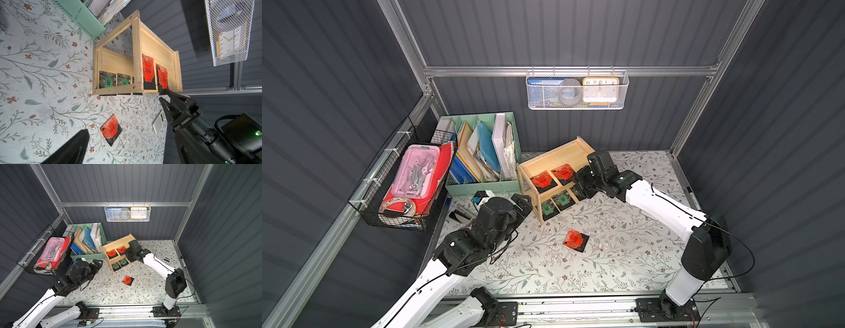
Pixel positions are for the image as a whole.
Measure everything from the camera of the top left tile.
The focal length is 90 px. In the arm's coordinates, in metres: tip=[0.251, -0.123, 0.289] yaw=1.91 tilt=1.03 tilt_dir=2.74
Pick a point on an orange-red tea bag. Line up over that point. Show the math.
Orange-red tea bag: at (162, 76)
Where the gripper would land: (62, 114)
Offset right in the picture ~ 0.206 m
Offset up in the picture ~ 0.108 m
Picture right, in the arm's axes = (cos(yaw), sin(yaw)) = (cos(1.91), sin(1.91)) = (-0.333, 0.943)
Picture up, in the arm's axes = (-sin(yaw), cos(yaw)) = (-0.943, -0.333)
Move = offset right * picture right + offset up * picture up = 0.206 * (-0.333, 0.943) + 0.108 * (-0.943, -0.333) = (-0.170, 0.158) m
Goal = tip + move = (0.251, -0.123) + (-0.170, 0.158) = (0.081, 0.035) m
Distance to move = sqrt((-0.170)**2 + 0.158**2) = 0.232 m
Lined up already (within 0.02 m)? 0.232 >= 0.02, so no
